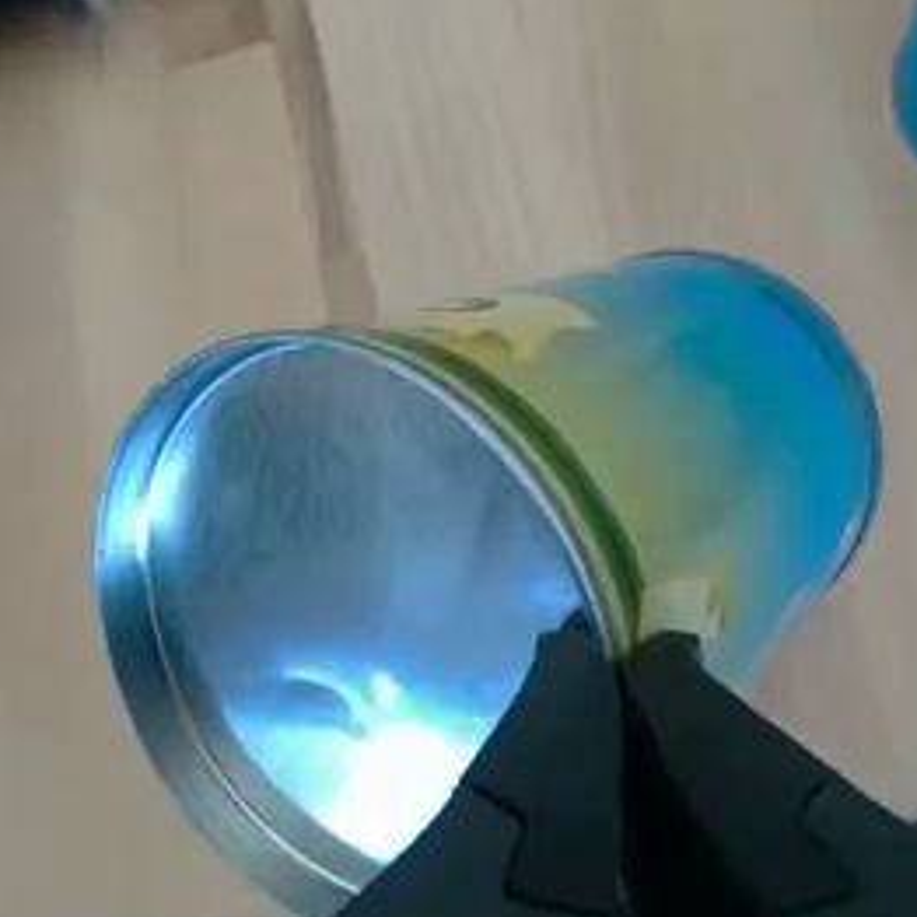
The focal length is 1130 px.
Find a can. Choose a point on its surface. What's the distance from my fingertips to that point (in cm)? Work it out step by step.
Where the fingertips would meet: pixel (610, 691), depth ≈ 10.9 cm
Can: pixel (582, 449), depth ≈ 10.9 cm
Forward = object depth - fingertip depth = 10.9 - 10.9 = 0.0 cm
Right of the fingertips ≈ -0.3 cm
Down from the fingertips ≈ -2.3 cm
Distance = √(forward² + right² + down²) = √(0.0² + (-0.3)² + (-2.3)²) = 2.3 cm
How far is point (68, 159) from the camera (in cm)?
45.3
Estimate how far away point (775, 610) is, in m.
0.14
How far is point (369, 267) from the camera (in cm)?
25.6
